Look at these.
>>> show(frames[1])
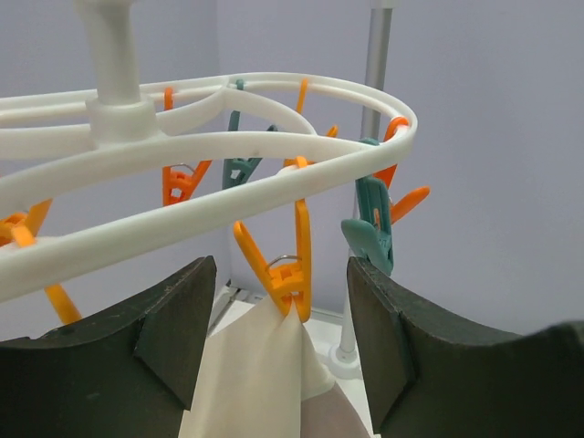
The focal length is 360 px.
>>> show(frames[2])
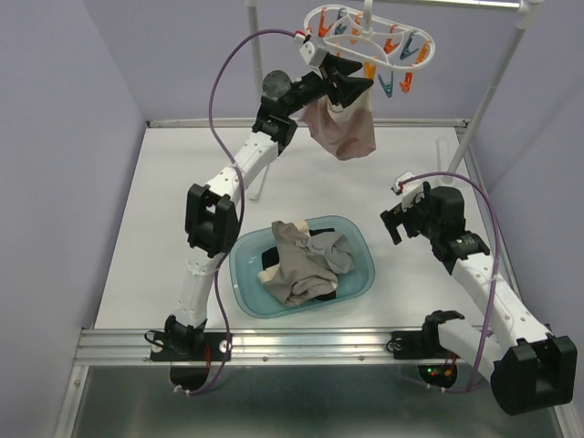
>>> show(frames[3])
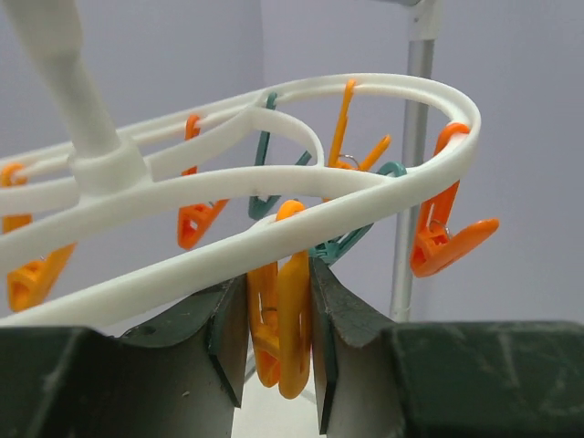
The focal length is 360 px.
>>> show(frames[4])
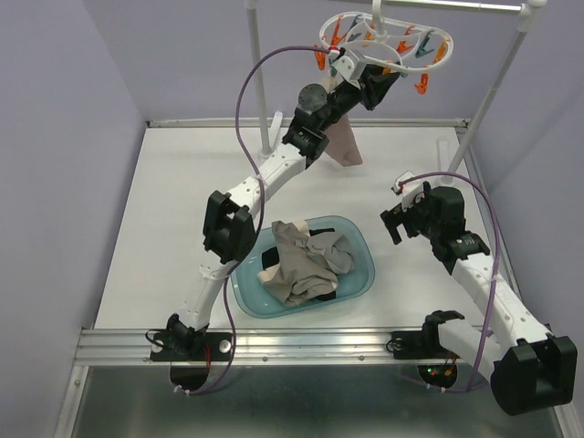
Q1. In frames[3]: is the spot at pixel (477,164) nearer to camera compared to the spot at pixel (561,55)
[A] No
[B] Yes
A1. A

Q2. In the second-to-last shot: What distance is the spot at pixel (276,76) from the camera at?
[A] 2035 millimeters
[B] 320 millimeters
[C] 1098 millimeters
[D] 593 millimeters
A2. D

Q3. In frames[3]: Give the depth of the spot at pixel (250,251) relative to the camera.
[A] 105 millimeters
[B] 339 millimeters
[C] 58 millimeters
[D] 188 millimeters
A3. A

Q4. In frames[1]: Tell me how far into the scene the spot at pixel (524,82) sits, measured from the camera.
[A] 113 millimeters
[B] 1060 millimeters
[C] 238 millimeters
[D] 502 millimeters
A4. D

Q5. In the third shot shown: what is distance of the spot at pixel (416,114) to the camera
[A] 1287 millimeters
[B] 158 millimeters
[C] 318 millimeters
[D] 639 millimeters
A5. C

